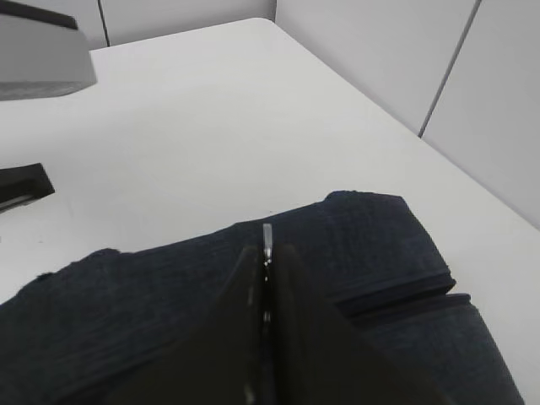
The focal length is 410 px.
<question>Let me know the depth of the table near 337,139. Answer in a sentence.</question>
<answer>From the viewpoint of this photo, the table near 337,139 is 55.1 centimetres away.</answer>
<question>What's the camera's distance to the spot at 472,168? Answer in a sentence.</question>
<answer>The depth at the spot at 472,168 is 49.8 centimetres.</answer>
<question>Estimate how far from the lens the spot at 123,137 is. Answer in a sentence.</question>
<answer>The distance from the camera to the spot at 123,137 is 53.3 centimetres.</answer>
